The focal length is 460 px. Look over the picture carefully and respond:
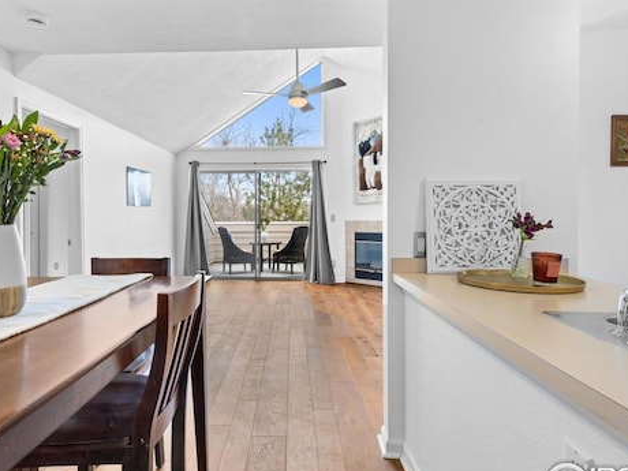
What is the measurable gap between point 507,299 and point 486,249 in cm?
67

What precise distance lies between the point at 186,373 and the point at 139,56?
12.3ft

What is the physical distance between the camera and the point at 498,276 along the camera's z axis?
1.86 m

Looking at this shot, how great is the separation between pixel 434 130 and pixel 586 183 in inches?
57.9

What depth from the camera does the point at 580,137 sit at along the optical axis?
305cm

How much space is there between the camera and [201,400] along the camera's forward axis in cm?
183

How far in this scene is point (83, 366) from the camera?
919 millimetres

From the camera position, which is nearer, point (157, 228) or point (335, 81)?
point (335, 81)

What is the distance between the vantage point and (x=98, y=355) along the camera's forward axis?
995 mm

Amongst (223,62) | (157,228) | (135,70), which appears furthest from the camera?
(157,228)

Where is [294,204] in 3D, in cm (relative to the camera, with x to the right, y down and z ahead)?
(-36, -54, 802)

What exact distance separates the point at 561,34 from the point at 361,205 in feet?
18.1

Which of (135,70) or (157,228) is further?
(157,228)

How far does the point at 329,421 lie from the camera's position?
8.04ft

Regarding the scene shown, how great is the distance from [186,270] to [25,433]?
7.35m

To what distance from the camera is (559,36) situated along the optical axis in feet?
7.08

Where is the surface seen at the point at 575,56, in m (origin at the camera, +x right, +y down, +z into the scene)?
(1.15, -0.79, 2.16)

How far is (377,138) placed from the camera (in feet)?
23.6

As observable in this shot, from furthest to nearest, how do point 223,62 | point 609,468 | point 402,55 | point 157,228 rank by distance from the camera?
point 157,228 → point 223,62 → point 402,55 → point 609,468

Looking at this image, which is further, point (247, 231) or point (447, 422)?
point (247, 231)

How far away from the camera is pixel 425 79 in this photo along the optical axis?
2145 mm

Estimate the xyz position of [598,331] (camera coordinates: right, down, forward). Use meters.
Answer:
(0.64, 0.22, 1.10)

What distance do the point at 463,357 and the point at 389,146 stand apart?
1.10m
